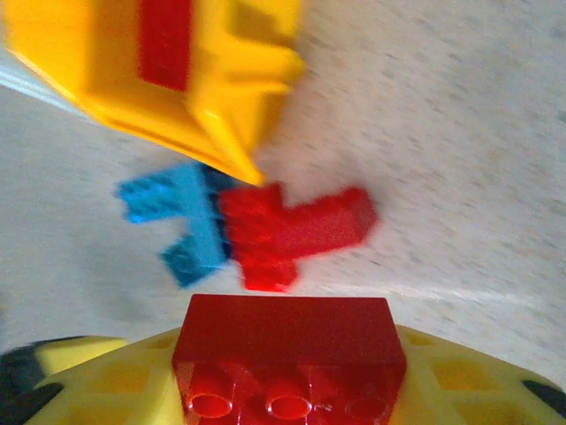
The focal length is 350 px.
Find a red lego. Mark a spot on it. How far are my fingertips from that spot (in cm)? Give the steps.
Where the fingertips would meet: pixel (289, 344), depth ≈ 9.3 cm
Red lego: pixel (278, 360), depth ≈ 7.2 cm
Forward = object depth - fingertip depth = 7.2 - 9.3 = -2.1 cm
Right of the fingertips ≈ -0.3 cm
Down from the fingertips ≈ -0.4 cm
Straight-line distance = √(forward² + right² + down²) = √((-2.1)² + (-0.3)² + (-0.4)²) = 2.2 cm
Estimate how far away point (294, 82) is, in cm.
17.3
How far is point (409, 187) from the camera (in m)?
0.170
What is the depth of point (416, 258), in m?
0.180
